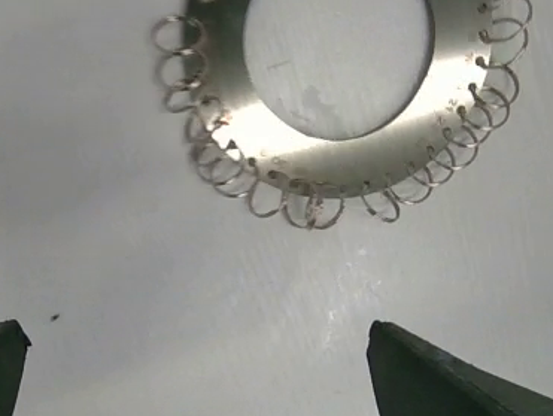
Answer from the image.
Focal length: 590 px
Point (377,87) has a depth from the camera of 0.280 m.
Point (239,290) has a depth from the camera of 0.281 m.
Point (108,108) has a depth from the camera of 0.256 m.
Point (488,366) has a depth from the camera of 0.315 m.
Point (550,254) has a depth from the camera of 0.312 m.
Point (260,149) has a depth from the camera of 0.273 m.
